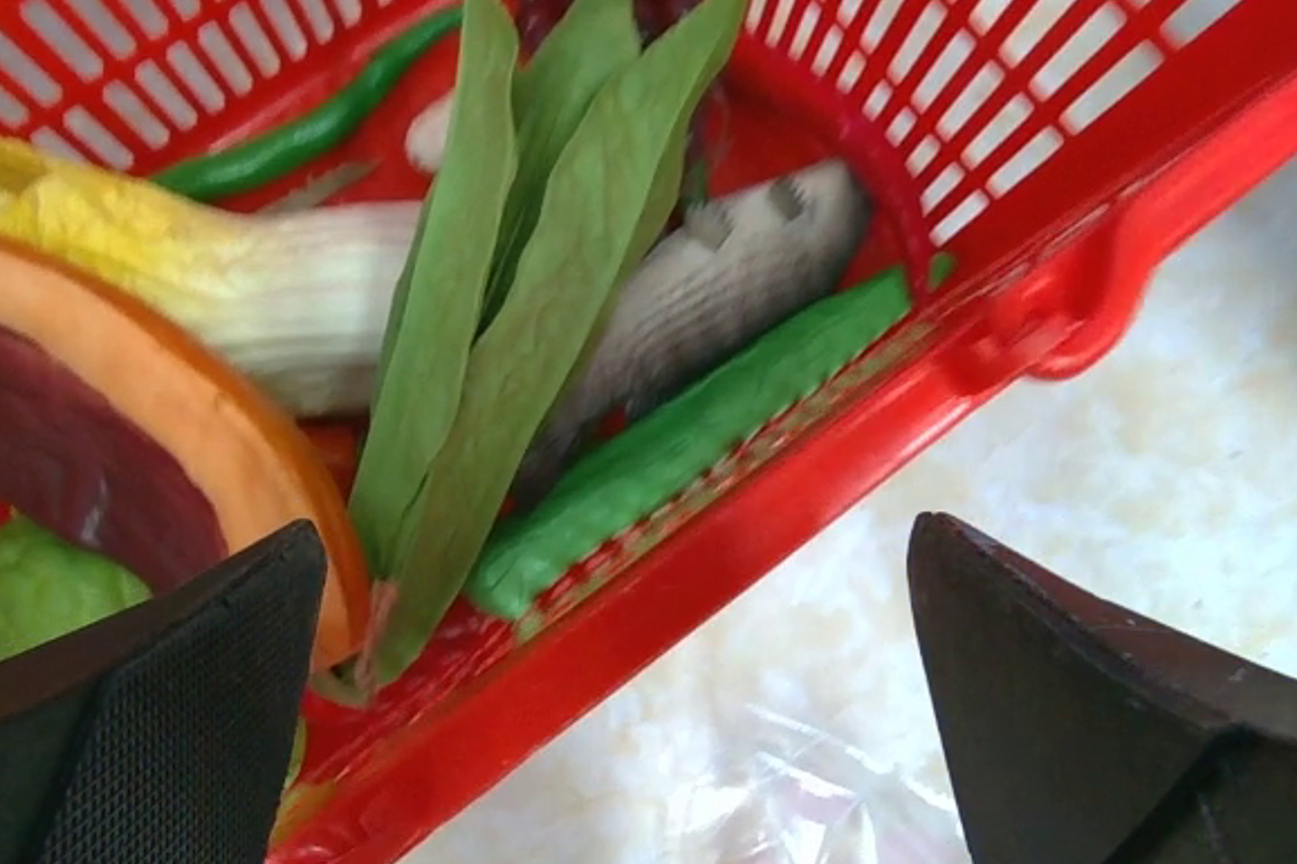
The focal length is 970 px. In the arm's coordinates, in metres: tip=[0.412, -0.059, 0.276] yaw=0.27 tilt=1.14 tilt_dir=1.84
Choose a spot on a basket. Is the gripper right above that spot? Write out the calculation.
Basket: at (1163, 48)
Spot straight below the gripper: (622, 557)
Error right in the image: about 0.148 m
Error up in the image: about 0.146 m
Image right, in the arm's axes = (cos(yaw), sin(yaw)) = (cos(0.27), sin(0.27)) = (0.964, 0.267)
Image up, in the arm's axes = (-sin(yaw), cos(yaw)) = (-0.267, 0.964)
Move = error right * image right + error up * image up = 0.148 * (0.964, 0.267) + 0.146 * (-0.267, 0.964) = (0.104, 0.180) m
Target = tip + move = (0.412, -0.059) + (0.104, 0.180) = (0.516, 0.121) m
Distance to move = sqrt(0.104^2 + 0.180^2) = 0.208 m
Lined up (within 0.02 m)? 0.208 >= 0.02, so no
